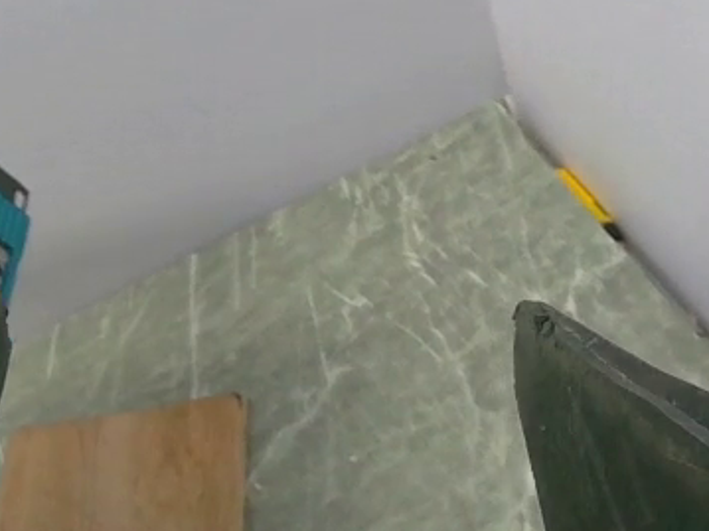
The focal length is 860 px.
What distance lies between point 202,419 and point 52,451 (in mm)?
139

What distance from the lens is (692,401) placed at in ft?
0.33

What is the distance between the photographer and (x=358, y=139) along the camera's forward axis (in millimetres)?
810

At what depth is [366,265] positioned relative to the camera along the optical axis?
2.513ft

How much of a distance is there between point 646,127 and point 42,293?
545 millimetres

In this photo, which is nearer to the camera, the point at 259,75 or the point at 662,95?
the point at 662,95

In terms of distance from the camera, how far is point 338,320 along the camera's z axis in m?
0.74

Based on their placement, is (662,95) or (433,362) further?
(433,362)

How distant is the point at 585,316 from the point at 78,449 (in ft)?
1.41

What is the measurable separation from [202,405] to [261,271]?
14.3 centimetres

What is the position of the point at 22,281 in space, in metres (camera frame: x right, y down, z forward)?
(-0.309, 0.015, 0.775)

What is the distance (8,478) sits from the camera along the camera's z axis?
72.1cm

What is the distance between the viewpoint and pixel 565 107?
70.7 centimetres

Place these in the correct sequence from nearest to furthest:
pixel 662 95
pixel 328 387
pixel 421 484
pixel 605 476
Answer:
1. pixel 605 476
2. pixel 662 95
3. pixel 421 484
4. pixel 328 387

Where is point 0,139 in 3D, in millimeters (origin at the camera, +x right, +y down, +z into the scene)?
(-286, -102, 665)

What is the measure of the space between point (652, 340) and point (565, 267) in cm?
9.4

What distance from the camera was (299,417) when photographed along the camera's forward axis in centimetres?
69.4

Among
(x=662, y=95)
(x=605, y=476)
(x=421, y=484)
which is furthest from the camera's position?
(x=421, y=484)

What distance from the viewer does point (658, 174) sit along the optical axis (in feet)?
1.99

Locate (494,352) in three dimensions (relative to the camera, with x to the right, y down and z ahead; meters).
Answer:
(0.107, 0.067, 0.684)

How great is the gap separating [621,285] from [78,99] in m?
0.46

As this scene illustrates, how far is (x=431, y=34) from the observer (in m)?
0.76

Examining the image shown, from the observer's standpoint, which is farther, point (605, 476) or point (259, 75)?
point (259, 75)
